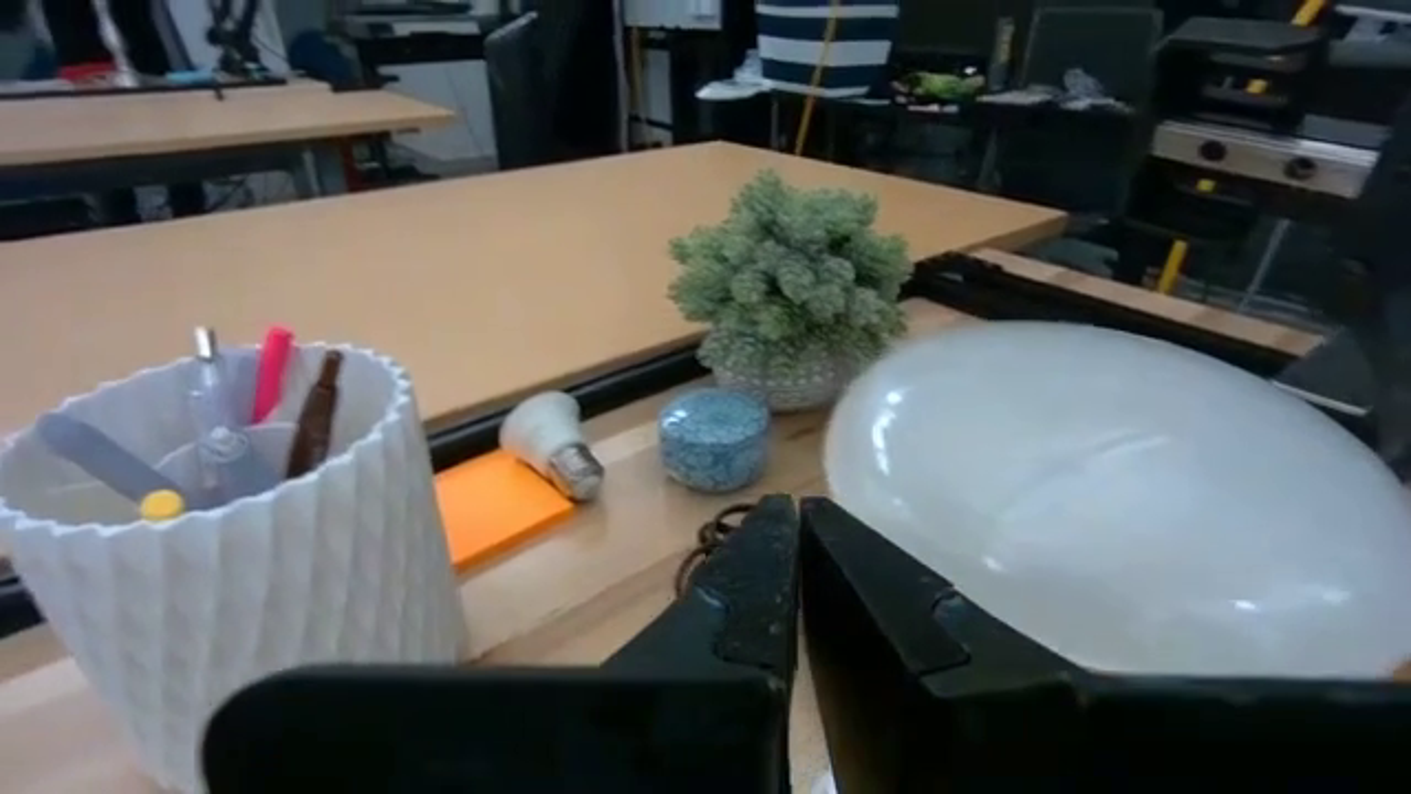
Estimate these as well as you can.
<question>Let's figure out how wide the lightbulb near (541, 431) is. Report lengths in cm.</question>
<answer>Looks like 3.6 cm.</answer>
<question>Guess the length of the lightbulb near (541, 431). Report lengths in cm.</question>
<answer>Somewhere around 6.1 cm.</answer>
